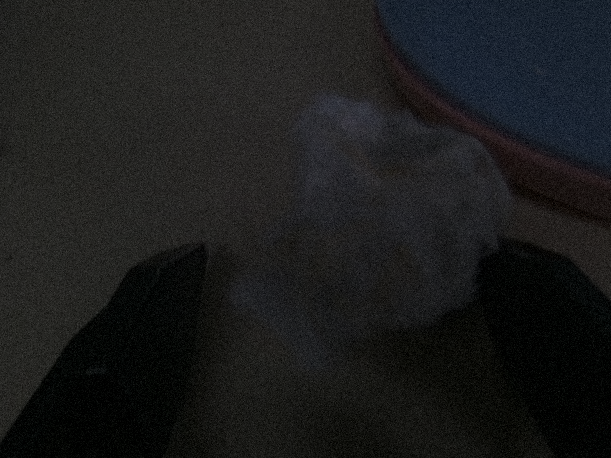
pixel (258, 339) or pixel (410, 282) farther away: pixel (258, 339)
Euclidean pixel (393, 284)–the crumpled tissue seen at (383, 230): 1.0 centimeters
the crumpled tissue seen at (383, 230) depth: 7.2 centimeters
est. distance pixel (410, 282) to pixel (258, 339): 4.3 centimeters
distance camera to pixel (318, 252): 7.7 centimeters
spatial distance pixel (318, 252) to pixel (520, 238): 6.3 centimeters
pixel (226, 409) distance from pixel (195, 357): 1.5 centimeters
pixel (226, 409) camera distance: 8.8 centimeters
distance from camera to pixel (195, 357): 9.6 centimeters
